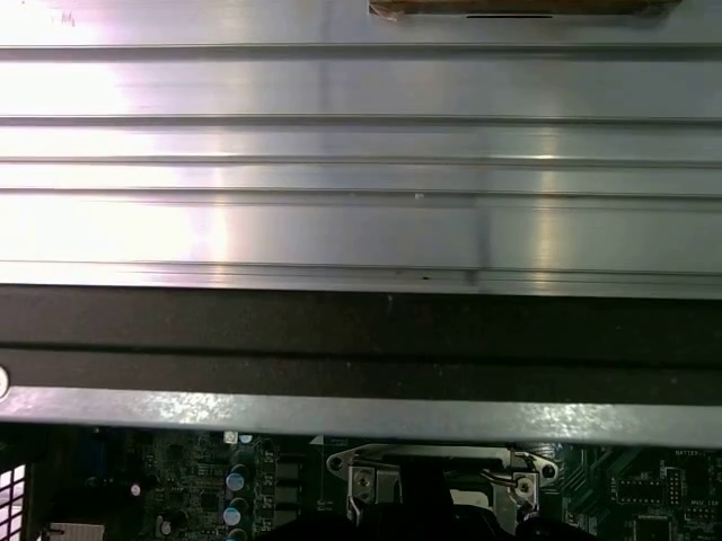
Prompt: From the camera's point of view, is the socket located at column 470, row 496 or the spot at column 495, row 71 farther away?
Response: spot at column 495, row 71

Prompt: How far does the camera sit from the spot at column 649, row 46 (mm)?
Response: 231

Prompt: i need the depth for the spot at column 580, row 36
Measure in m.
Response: 0.233

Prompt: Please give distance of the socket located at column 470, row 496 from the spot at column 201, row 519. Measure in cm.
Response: 12.2

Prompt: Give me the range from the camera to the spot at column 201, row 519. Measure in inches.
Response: 8.0

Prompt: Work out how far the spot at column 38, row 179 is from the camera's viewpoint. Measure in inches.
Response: 9.7

